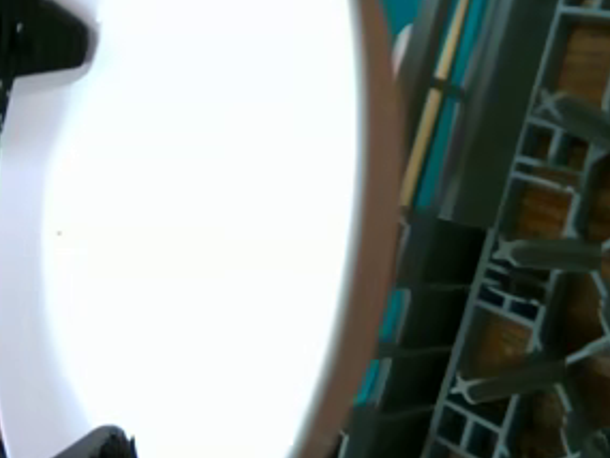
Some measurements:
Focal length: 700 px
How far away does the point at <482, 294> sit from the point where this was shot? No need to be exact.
Roughly 329 millimeters from the viewpoint.
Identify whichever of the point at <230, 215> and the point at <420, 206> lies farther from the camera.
Farther: the point at <420, 206>
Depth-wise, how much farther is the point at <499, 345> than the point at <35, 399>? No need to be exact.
Approximately 116 millimeters.
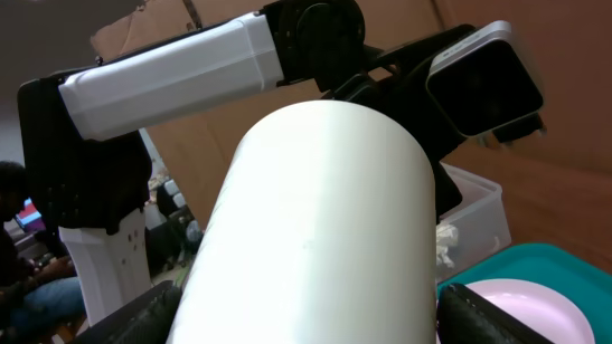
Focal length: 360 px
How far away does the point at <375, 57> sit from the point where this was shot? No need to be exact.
Roughly 262 millimeters from the viewpoint.
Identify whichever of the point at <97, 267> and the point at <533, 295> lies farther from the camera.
Farther: the point at <533, 295>
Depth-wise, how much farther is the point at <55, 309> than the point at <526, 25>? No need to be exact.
Approximately 841 millimeters.
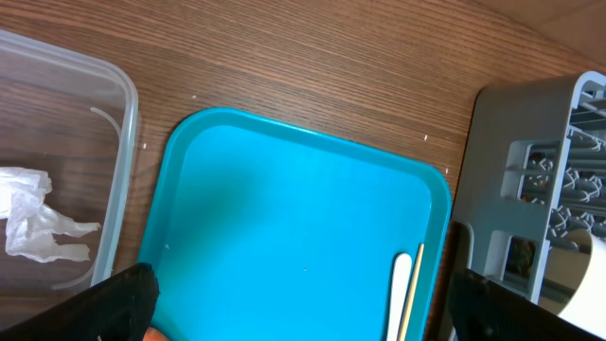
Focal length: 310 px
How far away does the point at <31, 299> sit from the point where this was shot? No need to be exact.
Roughly 236 millimeters from the viewpoint.
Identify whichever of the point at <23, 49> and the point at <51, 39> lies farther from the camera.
Farther: the point at <51, 39>
